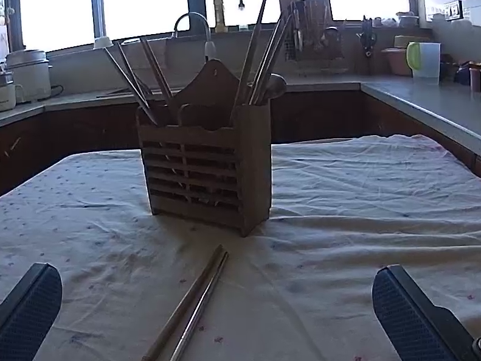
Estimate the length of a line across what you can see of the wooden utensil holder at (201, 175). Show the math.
Physical size ≈ 15.4 cm
Opposite edges: (145, 175), (271, 169)
Size in pixels = sqrt((271 - 145)^2 + (175 - 169)^2) = 126 px
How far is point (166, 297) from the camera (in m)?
0.30
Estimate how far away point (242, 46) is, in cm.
194.5
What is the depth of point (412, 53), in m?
1.19
